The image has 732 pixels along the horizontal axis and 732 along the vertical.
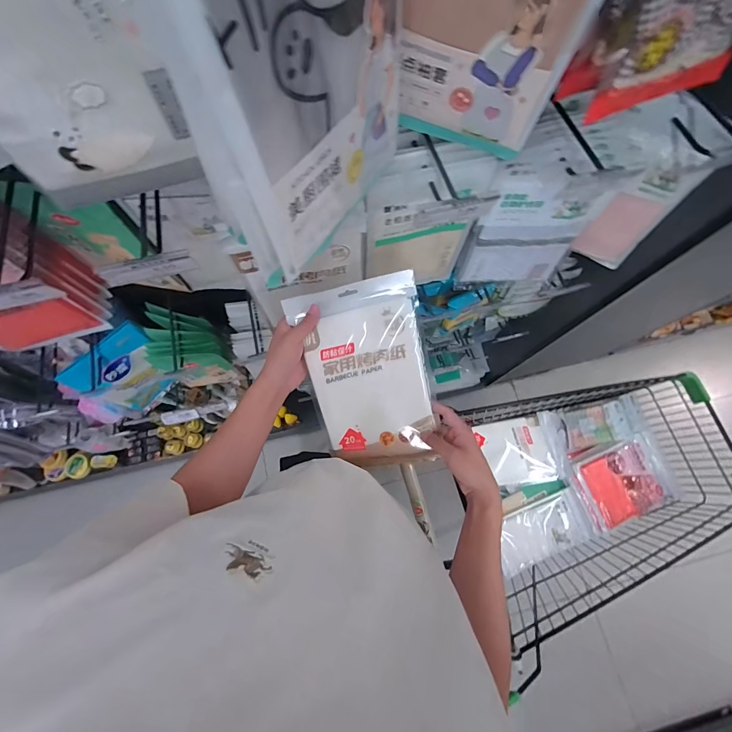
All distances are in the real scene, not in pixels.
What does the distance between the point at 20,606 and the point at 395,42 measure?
47.1cm

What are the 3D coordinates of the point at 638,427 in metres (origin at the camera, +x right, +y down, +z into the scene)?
(0.854, 0.193, 1.106)

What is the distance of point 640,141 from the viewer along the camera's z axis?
0.555 m

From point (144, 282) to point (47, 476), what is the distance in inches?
52.78

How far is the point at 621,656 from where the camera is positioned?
1.367m

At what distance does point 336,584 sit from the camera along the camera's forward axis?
0.895ft

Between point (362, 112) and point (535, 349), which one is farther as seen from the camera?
point (535, 349)

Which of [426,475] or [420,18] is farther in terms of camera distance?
[426,475]

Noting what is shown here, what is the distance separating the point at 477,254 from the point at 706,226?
1.199ft

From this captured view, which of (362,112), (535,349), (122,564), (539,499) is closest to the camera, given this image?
(122,564)

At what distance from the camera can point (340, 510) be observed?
1.223 ft

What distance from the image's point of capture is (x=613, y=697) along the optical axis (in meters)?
1.328

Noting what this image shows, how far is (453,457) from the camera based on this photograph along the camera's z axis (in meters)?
0.527

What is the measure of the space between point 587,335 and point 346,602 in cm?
161.0

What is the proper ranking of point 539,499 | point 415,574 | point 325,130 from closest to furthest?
point 325,130, point 415,574, point 539,499

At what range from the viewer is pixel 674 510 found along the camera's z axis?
3.307 feet

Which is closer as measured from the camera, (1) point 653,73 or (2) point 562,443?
(1) point 653,73

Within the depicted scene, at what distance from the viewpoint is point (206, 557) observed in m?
0.238

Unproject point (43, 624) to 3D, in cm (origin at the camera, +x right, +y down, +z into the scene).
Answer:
(-15.2, 12.2, 16.7)

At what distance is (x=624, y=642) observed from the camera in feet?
4.538

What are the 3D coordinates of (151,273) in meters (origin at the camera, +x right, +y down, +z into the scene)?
(-0.250, -0.108, 0.412)

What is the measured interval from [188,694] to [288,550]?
0.364 feet

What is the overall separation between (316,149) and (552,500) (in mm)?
1132
